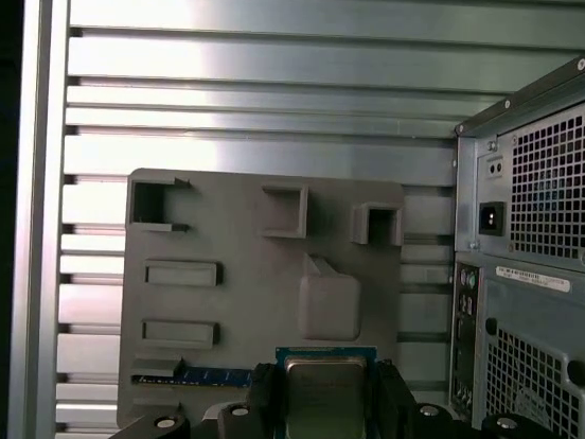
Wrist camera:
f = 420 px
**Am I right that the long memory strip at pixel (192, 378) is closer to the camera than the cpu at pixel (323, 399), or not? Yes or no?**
No.

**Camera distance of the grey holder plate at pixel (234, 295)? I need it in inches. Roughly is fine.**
Somewhere near 13 inches.

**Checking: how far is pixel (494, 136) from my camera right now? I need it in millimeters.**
I'd say 299 millimeters.

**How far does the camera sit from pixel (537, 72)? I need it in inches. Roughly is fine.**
Around 13 inches.

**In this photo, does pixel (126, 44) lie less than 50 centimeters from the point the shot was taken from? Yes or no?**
Yes.

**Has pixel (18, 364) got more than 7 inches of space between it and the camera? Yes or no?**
Yes.

